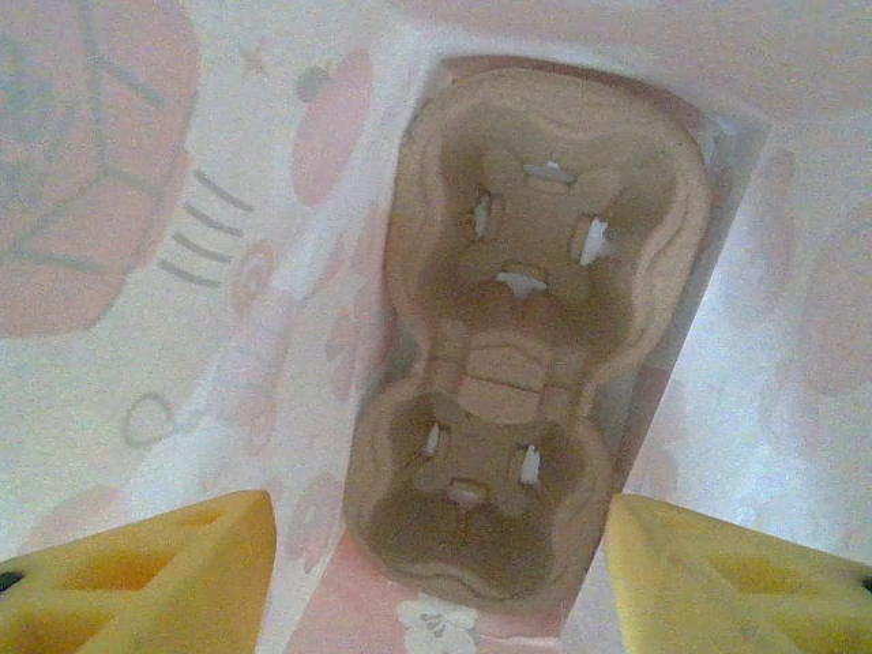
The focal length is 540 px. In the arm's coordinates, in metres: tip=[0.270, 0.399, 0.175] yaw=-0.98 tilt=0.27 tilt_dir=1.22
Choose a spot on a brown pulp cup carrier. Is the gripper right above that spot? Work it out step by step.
Brown pulp cup carrier: pixel (532, 341)
Where the gripper would land: (488, 342)
Error right in the picture ≈ 0.016 m
Error up in the picture ≈ 0.001 m
Picture right, in the arm's axes = (cos(yaw), sin(yaw)) = (cos(-0.98), sin(-0.98)) = (0.557, -0.830)
Picture up, in the arm's axes = (-sin(yaw), cos(yaw)) = (0.830, 0.557)
Move = error right × picture right + error up × picture up = 0.016 × (0.557, -0.830) + 0.001 × (0.830, 0.557) = (0.010, -0.013) m
Target = tip + move = (0.270, 0.399) + (0.010, -0.013) = (0.280, 0.386) m
Length of the move = √(0.010² + (-0.013)²) = 0.016 m
Lined up (within 0.02 m)? 0.016 < 0.02, so yes
